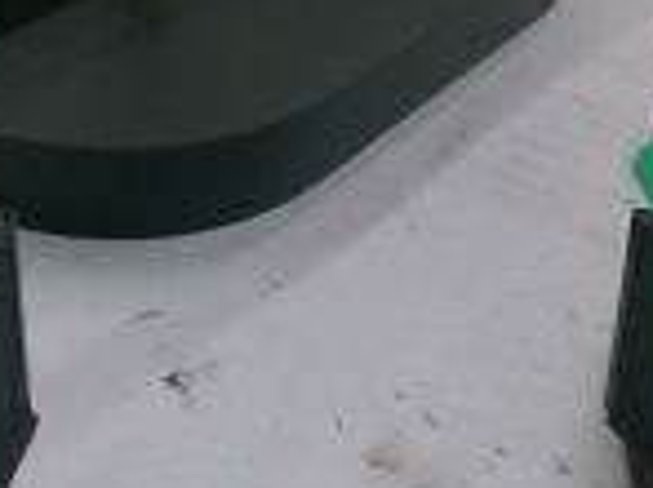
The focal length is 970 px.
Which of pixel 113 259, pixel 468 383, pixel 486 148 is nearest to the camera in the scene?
pixel 468 383

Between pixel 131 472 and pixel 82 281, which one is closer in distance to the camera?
pixel 131 472

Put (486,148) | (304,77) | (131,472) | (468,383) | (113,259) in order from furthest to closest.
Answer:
1. (304,77)
2. (486,148)
3. (113,259)
4. (468,383)
5. (131,472)

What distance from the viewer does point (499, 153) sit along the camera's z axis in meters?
0.305

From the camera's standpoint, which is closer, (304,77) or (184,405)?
(184,405)

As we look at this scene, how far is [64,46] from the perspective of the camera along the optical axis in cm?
33.3

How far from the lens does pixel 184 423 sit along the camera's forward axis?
0.700 ft

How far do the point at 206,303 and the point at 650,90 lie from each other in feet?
0.608

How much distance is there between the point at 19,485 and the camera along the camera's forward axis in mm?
196

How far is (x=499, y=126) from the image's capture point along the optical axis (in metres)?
0.317

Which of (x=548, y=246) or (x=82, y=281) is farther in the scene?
(x=548, y=246)

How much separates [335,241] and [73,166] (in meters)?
0.074

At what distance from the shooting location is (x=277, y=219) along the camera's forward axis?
0.888 ft

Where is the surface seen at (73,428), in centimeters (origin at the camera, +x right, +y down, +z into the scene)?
(-5.6, 4.1, 20.9)

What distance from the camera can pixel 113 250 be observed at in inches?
10.04

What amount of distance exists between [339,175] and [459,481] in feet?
0.360

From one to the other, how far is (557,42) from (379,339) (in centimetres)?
17.3

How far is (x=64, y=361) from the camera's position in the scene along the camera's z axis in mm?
223

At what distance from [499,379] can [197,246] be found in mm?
86

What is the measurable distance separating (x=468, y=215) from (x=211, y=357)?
0.092 m

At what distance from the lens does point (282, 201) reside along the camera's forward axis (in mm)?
274

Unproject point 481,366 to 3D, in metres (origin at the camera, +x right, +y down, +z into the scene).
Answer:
(0.037, 0.030, 0.236)

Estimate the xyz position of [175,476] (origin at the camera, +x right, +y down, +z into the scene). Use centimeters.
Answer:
(-3.2, 5.0, 20.2)
